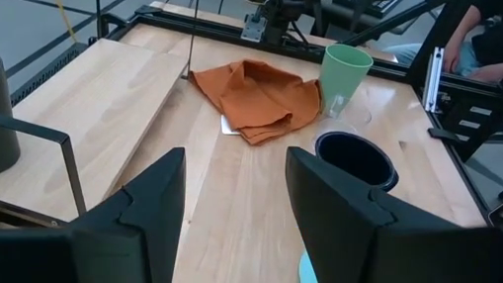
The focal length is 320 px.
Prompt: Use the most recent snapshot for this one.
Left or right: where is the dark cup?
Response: Right

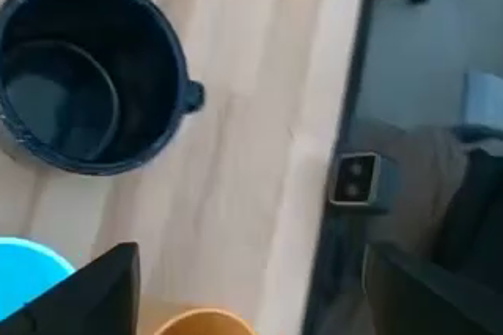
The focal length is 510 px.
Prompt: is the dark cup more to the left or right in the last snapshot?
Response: Left

